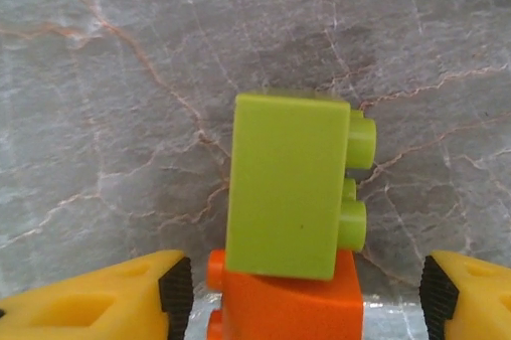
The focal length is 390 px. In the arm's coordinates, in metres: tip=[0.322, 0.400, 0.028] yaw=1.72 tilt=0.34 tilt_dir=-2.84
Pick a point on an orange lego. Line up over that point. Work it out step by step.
Orange lego: at (275, 321)
Spot straight below the gripper: (306, 269)
Gap right in the picture ≈ -0.005 m
Gap up in the picture ≈ 0.000 m
Picture right, in the arm's axes = (cos(yaw), sin(yaw)) = (cos(1.72), sin(1.72)) = (-0.149, 0.989)
Picture up, in the arm's axes = (-sin(yaw), cos(yaw)) = (-0.989, -0.149)
Move = gap right × picture right + gap up × picture up = -0.005 × (-0.149, 0.989) + 0.000 × (-0.989, -0.149) = (0.001, -0.005) m
New position = tip + move = (0.322, 0.400) + (0.001, -0.005) = (0.323, 0.395) m
Length of the move = √(0.001² + (-0.005)²) = 0.005 m
Lined up to begin with (within 0.02 m)? 0.005 < 0.02, so yes
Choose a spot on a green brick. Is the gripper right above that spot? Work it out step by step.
Green brick: at (295, 209)
Spot straight below the gripper: (306, 269)
Gap right in the picture ≈ -0.001 m
Gap up in the picture ≈ 0.023 m
Picture right, in the arm's axes = (cos(yaw), sin(yaw)) = (cos(1.72), sin(1.72)) = (-0.149, 0.989)
Picture up, in the arm's axes = (-sin(yaw), cos(yaw)) = (-0.989, -0.149)
Move = gap right × picture right + gap up × picture up = -0.001 × (-0.149, 0.989) + 0.023 × (-0.989, -0.149) = (-0.023, -0.004) m
New position = tip + move = (0.322, 0.400) + (-0.023, -0.004) = (0.299, 0.396) m
Length of the move = √((-0.023)² + (-0.004)²) = 0.023 m
Lined up (within 0.02 m)? 0.023 ≥ 0.02, so no
